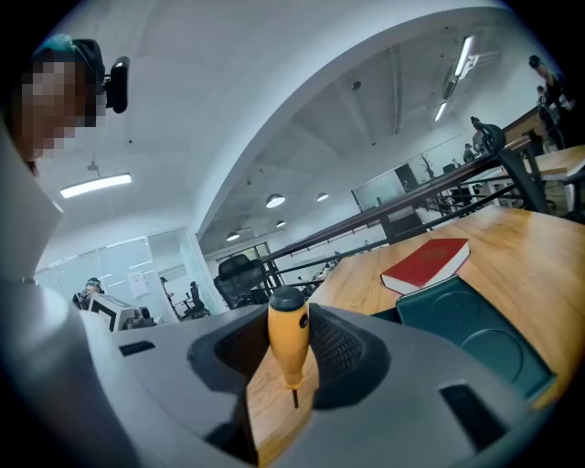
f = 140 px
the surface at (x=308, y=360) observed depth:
0.8 feet
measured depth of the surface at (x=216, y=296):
8.8 feet
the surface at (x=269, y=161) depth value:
12.1 feet
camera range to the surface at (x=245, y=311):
0.3 feet
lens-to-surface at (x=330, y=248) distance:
20.5 feet
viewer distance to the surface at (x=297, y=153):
12.6 feet
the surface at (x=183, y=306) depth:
11.4 feet
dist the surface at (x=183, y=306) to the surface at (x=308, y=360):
16.9 feet
